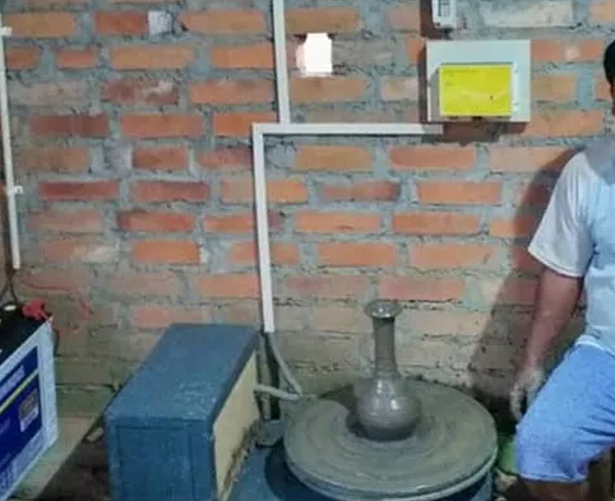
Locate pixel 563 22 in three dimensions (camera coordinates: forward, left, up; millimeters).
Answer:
(2676, -540, 482)

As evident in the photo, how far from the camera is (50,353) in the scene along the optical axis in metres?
3.02

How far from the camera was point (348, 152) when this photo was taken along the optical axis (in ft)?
9.41

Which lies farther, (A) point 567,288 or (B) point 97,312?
(B) point 97,312

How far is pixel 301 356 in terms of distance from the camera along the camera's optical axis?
305 cm

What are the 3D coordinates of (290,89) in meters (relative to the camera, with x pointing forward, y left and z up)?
(2.85, 0.04, 0.36)

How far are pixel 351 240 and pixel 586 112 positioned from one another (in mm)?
603

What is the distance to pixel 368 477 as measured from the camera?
250 cm

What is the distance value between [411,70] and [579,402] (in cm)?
82

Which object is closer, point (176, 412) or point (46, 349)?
point (176, 412)

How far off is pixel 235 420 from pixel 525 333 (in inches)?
27.2

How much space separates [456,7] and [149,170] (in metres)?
0.81

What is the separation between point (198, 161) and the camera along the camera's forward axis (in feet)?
9.68

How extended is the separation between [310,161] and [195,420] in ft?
2.29

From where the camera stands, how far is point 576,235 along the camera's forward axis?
252 cm

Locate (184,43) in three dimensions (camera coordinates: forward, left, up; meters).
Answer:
(2.88, 0.28, 0.47)

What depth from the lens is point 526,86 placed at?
270 cm

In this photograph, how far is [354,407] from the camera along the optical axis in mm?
2676

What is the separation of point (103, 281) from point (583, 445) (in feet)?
4.15

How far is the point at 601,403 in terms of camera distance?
2.41 m

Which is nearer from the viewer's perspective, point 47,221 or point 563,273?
point 563,273
